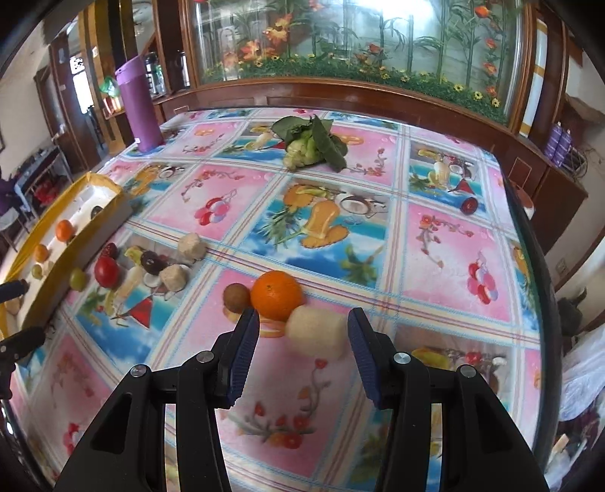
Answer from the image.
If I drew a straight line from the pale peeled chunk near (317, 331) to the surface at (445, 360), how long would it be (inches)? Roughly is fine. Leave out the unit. 4
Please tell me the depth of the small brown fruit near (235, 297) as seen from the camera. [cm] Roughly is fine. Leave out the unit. 15
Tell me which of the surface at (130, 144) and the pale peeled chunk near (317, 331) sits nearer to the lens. pale peeled chunk near (317, 331)
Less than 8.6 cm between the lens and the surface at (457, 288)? no
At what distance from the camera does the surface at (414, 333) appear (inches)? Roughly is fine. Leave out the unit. 6
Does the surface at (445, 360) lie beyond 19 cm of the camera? no
